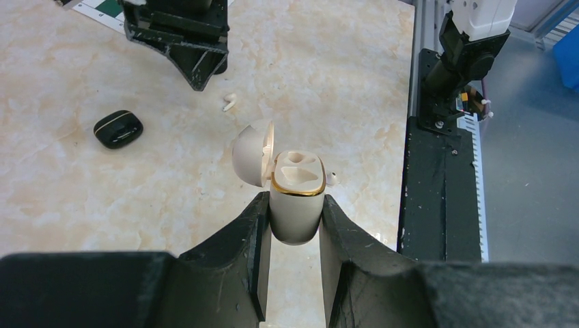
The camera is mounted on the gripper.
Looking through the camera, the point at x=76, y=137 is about 377 mm away.
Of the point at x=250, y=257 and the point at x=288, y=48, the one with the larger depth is the point at x=288, y=48.
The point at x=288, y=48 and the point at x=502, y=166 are 416 mm apart.
